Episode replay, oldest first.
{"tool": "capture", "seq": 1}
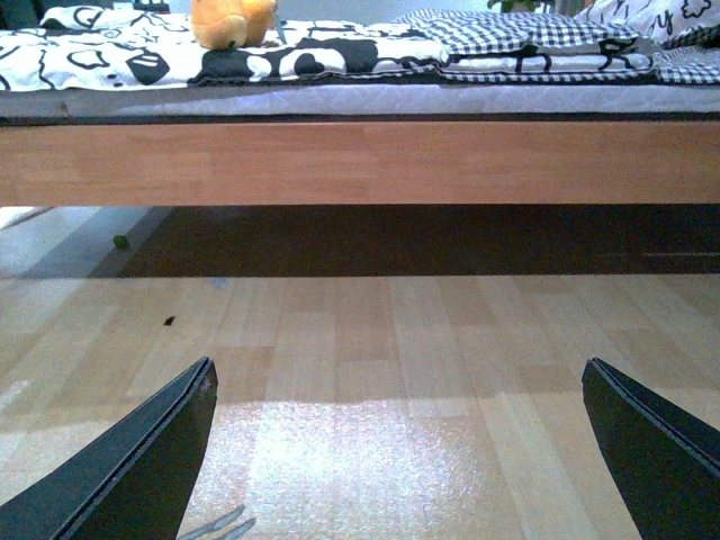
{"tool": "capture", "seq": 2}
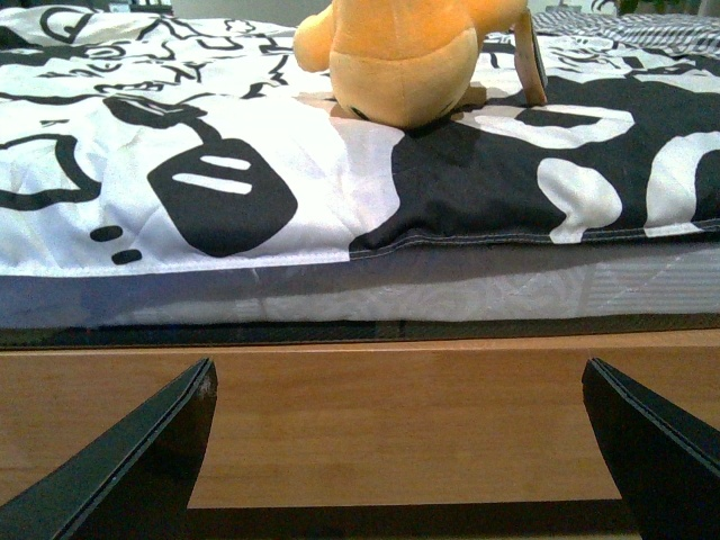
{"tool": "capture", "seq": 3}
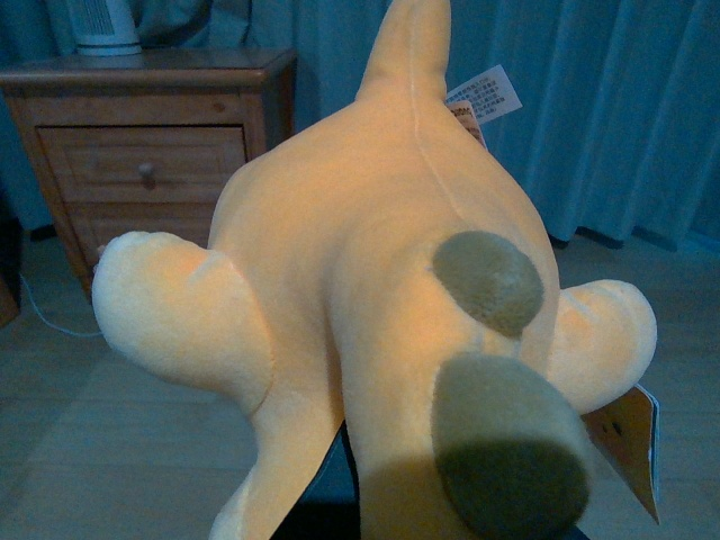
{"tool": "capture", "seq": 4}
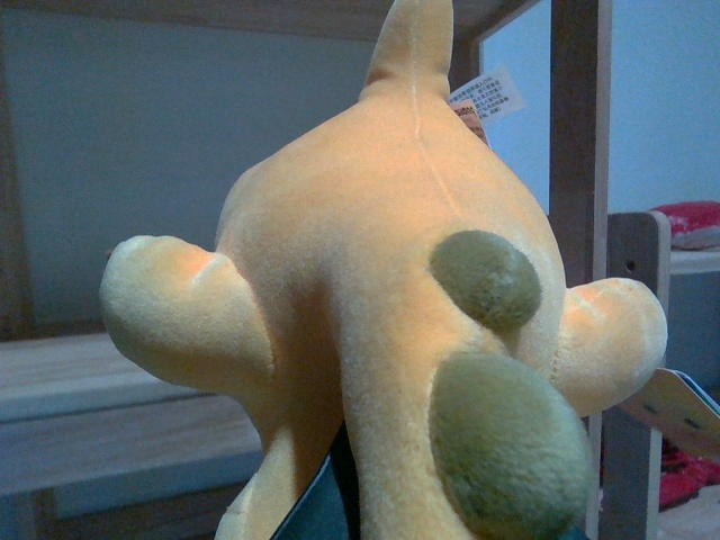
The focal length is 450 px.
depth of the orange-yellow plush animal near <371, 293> 7.6 centimeters
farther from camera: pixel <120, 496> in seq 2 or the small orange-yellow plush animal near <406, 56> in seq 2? the small orange-yellow plush animal near <406, 56> in seq 2
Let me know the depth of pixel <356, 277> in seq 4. 8.3 centimeters
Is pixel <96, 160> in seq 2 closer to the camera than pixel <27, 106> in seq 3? yes
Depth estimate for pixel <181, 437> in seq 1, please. 8.4 centimeters
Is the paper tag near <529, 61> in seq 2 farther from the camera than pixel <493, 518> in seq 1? no
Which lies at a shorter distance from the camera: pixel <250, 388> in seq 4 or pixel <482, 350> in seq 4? pixel <482, 350> in seq 4
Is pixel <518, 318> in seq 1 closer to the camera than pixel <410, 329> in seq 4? no
